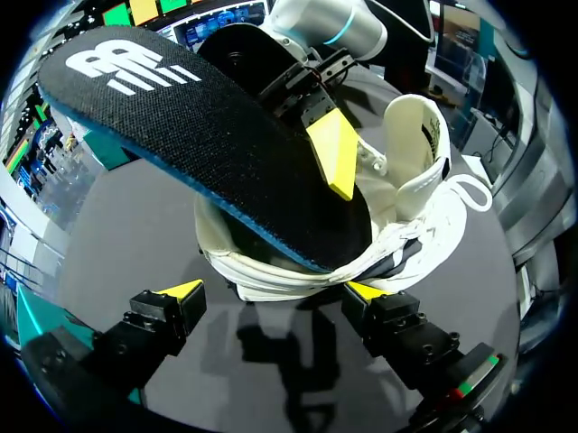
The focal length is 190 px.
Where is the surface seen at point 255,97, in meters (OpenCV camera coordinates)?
(-0.021, -0.095, 0.133)

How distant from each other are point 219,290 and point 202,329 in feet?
0.165

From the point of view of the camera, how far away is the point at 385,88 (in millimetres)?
452

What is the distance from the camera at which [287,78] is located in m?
0.112

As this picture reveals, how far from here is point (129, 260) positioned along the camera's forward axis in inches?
8.57

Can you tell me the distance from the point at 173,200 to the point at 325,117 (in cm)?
26.8

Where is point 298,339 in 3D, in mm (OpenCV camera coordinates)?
(17, 121, 156)

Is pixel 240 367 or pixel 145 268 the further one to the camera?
pixel 145 268

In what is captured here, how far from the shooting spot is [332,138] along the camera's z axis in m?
0.078

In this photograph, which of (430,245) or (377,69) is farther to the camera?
(377,69)

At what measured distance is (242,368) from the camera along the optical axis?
0.142 meters

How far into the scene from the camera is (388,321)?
0.210 ft

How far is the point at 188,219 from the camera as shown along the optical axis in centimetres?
24.6

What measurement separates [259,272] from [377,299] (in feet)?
0.227

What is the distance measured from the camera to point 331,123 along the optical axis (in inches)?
3.16

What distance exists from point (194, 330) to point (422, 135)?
10.48 inches

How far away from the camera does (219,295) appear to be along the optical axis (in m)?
0.187

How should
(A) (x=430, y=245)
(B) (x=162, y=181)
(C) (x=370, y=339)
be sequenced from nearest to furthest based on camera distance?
(C) (x=370, y=339) → (A) (x=430, y=245) → (B) (x=162, y=181)

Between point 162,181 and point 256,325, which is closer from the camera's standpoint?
point 256,325

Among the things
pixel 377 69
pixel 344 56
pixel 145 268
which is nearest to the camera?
pixel 344 56

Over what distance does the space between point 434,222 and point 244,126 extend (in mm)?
165

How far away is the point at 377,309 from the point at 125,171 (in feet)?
1.740

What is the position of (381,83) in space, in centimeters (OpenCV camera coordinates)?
(35.3, -46.2, 48.4)
